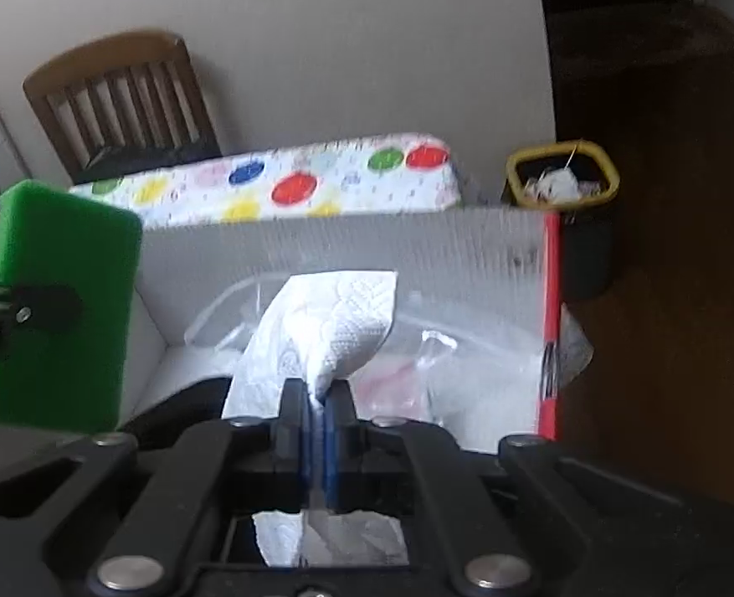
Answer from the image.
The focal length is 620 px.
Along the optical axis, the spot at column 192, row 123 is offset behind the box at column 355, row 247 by 3.0 ft.
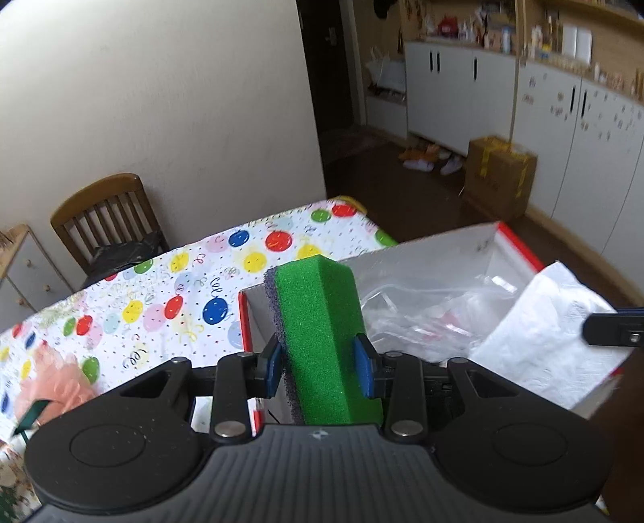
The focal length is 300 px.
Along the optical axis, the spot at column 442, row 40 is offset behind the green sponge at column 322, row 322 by 4.8 ft.
